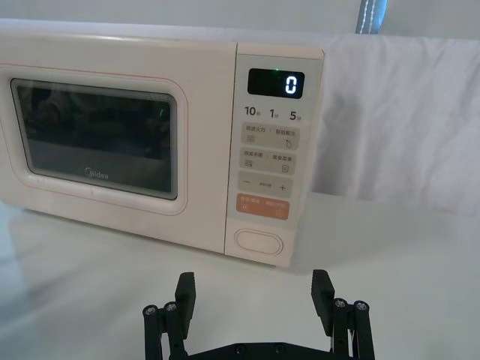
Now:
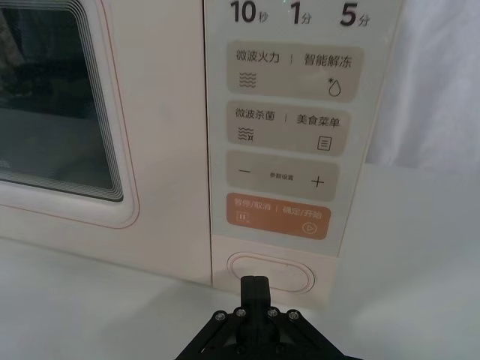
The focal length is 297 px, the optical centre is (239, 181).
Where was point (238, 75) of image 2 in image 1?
[246, 136]
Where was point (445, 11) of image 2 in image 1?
[381, 95]
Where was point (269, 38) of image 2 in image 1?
[260, 122]
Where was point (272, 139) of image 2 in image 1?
[261, 165]
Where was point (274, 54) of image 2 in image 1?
[263, 128]
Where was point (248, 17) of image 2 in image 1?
[252, 113]
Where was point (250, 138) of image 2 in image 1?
[250, 165]
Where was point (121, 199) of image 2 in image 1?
[175, 198]
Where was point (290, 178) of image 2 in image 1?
[269, 185]
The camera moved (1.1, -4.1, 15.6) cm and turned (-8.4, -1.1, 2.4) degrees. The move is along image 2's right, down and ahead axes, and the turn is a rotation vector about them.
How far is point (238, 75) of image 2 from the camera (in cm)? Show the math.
In image 1: (246, 136)
Lens distortion: small
Without the rotation = (246, 136) rotated by (8.4, 1.1, -2.4) degrees = (249, 90)
Disparity in y = 90 − 75 = 15 px
Pixels from centre = 90 − 181 = -91 px
Depth = (focal length × move down − pixels from centre × move ahead) / disparity = (297 × (-4.1) − (-91) × 15.6) / 15 = (-1217.7 − (-1419.6)) / 15 = 201.9 / 15 = 13.5 cm
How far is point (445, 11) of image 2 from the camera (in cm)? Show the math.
In image 1: (381, 95)
Lens distortion: small
Without the rotation = (381, 95) rotated by (8.4, 1.1, -2.4) degrees = (392, 38)
Disparity in x = 392 − 445 = -53 px
Pixels from centre = 392 − 239 = 153 px
Depth = (focal length × move right − pixels from centre × move ahead) / disparity = (297 × 1.1 − 153 × 15.6) / (-53) = (326.7 − 2386.8) / (-53) = -2060.1 / (-53) = 38.9 cm
